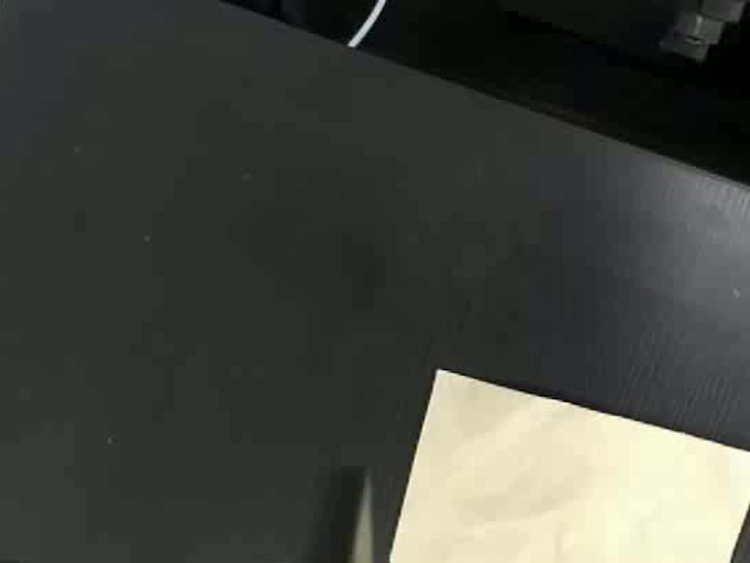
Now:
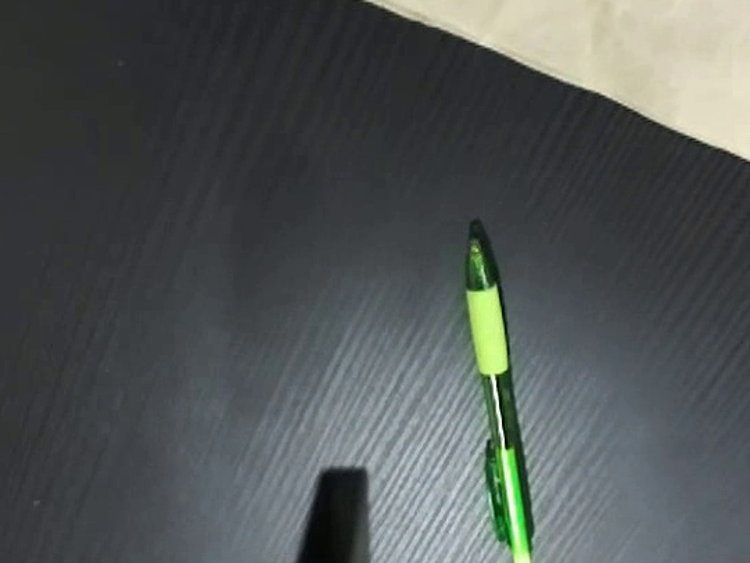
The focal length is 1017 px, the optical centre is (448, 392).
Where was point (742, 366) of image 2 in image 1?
out of view
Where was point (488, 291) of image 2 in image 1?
out of view
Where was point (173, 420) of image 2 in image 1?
out of view
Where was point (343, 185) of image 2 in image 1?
out of view
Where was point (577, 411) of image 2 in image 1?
out of view
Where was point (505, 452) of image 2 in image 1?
out of view
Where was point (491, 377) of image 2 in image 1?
out of view
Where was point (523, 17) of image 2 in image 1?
out of view
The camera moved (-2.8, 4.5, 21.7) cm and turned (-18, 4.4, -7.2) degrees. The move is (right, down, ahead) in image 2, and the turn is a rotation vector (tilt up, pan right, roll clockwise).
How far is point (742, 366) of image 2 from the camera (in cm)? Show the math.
Same point in image 1: out of view, so can't triangulate
Depth by eye ≈ 36.1 cm
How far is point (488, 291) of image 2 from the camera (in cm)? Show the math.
Same point in image 1: out of view, so can't triangulate
Depth by eye ≈ 34.4 cm
